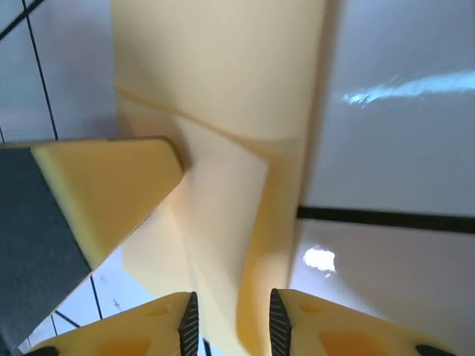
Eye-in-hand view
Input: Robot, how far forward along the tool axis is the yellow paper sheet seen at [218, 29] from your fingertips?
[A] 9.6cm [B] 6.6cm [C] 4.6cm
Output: [C] 4.6cm
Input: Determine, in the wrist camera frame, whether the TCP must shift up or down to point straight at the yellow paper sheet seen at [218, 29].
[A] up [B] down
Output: [A] up
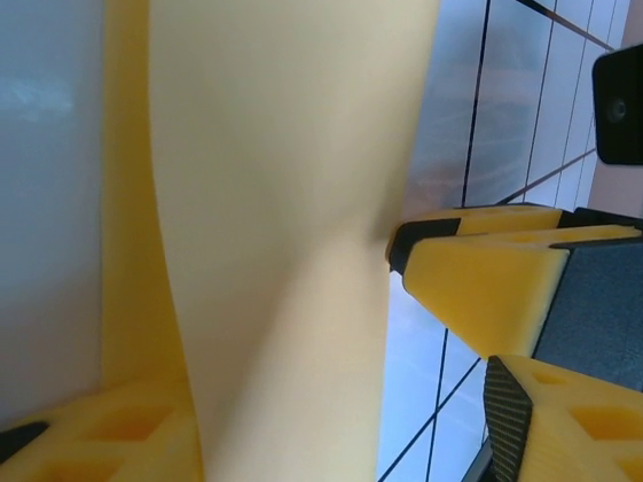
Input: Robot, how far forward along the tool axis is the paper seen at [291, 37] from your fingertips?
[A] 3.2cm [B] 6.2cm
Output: [A] 3.2cm
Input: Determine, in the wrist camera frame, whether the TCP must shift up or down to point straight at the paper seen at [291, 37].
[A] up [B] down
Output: [A] up
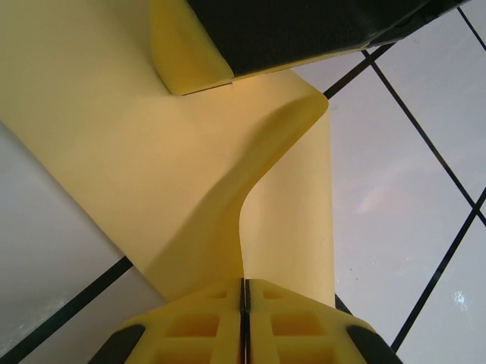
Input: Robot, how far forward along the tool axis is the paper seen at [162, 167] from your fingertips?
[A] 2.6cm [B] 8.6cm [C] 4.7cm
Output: [A] 2.6cm
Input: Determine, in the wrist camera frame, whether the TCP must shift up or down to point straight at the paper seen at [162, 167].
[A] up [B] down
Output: [A] up
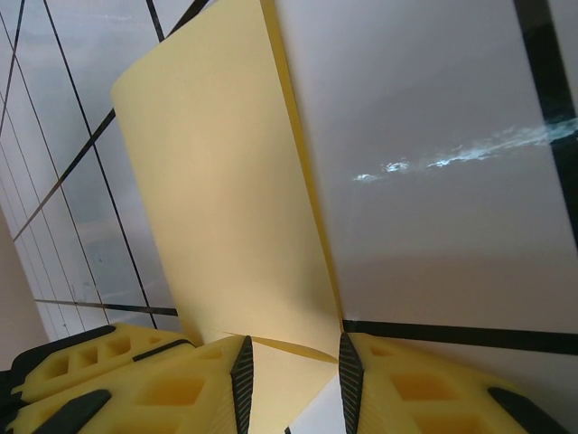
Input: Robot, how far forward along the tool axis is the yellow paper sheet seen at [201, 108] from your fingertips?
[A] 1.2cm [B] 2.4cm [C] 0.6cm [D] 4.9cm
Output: [D] 4.9cm
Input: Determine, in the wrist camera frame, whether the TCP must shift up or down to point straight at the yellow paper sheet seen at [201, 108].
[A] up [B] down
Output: [A] up
